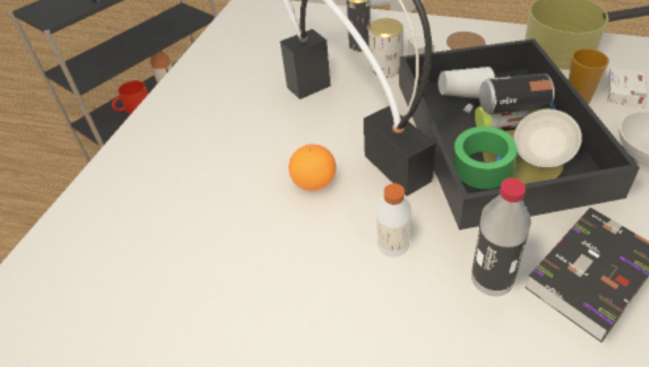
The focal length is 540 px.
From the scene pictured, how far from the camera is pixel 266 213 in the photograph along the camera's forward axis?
3.062 feet

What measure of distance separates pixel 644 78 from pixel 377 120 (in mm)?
602

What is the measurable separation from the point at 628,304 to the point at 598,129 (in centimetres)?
31.7

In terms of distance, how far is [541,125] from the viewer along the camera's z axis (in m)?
0.965

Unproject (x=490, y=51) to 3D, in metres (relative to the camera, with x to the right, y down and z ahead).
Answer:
(0.352, -0.279, 1.102)

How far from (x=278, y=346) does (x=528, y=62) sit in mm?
788

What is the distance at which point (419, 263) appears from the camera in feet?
2.750

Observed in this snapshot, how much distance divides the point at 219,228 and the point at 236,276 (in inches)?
4.06

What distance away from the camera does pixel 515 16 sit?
261.6 cm

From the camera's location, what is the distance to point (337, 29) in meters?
1.318

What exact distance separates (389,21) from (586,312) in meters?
0.691

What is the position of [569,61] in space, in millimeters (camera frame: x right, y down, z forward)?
(537, -268, 1124)

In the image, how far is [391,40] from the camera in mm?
1096

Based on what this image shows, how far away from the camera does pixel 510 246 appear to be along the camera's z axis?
0.700 metres

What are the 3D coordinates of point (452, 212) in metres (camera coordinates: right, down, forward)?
(0.214, 0.048, 0.897)

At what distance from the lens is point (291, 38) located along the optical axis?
1.081 m

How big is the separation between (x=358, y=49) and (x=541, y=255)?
0.643 metres

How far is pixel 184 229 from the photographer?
926mm
